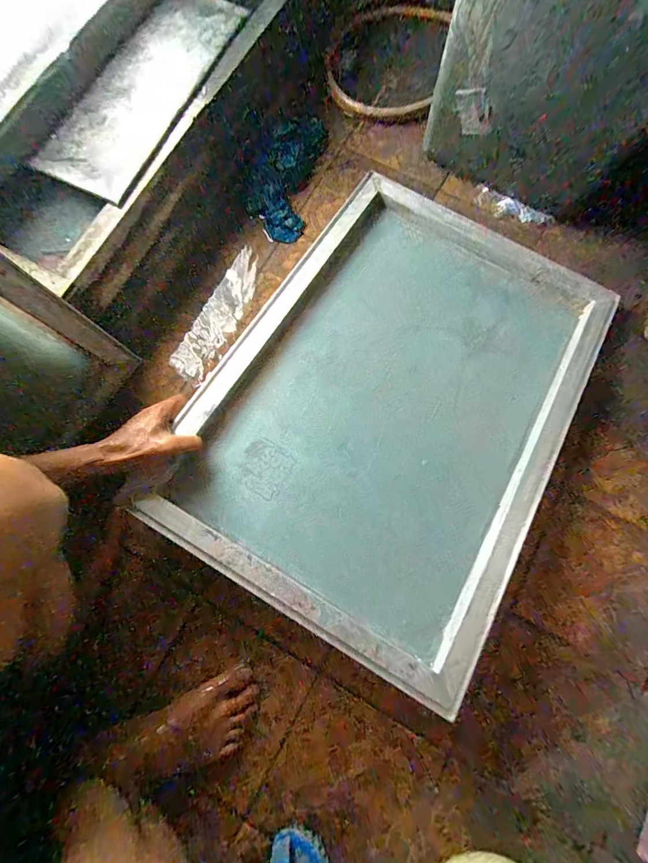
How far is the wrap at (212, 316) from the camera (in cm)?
60.6
